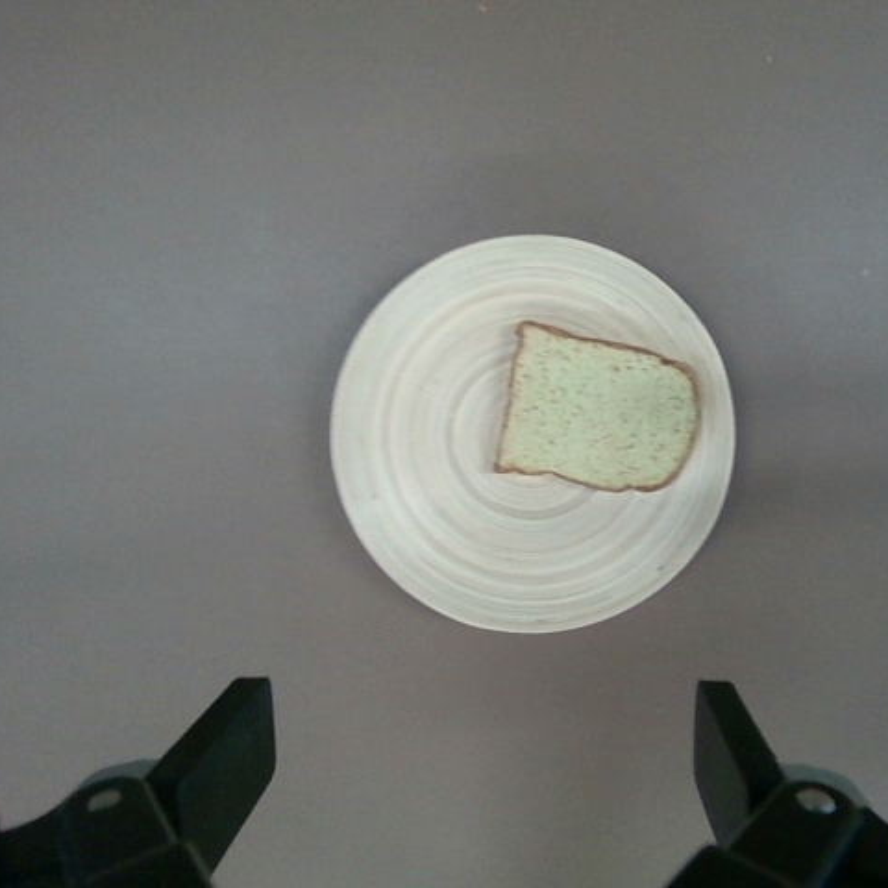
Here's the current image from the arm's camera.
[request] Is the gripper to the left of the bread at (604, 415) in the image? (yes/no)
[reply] yes
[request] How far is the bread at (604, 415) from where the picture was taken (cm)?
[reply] ~54.0 cm
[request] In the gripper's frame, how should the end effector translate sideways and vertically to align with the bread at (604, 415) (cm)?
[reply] right by 6.6 cm and up by 5.7 cm
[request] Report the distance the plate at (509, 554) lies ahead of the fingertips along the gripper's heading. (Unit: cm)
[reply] ~40.7 cm
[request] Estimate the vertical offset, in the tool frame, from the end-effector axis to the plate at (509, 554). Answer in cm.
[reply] down by 5.5 cm
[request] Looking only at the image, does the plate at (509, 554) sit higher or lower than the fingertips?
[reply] higher
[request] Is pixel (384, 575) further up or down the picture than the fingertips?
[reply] up
